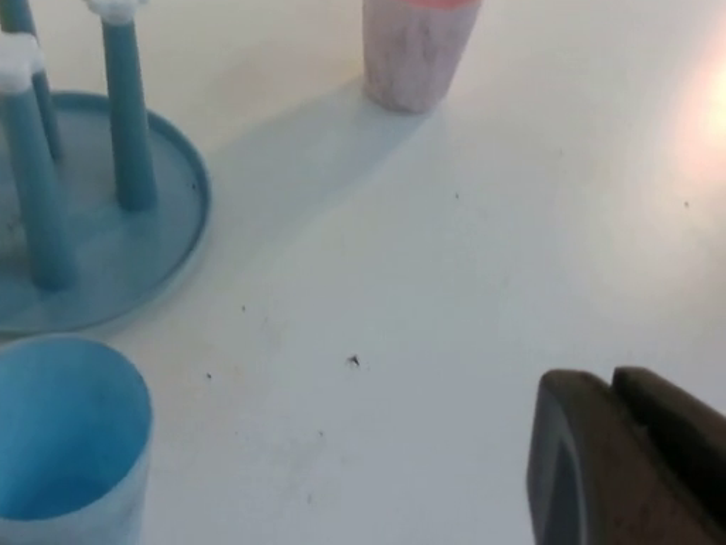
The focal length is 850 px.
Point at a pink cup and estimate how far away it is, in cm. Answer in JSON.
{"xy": [425, 23], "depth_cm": 50.0}
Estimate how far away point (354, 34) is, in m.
0.607
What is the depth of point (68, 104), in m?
0.529
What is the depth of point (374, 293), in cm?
44.8
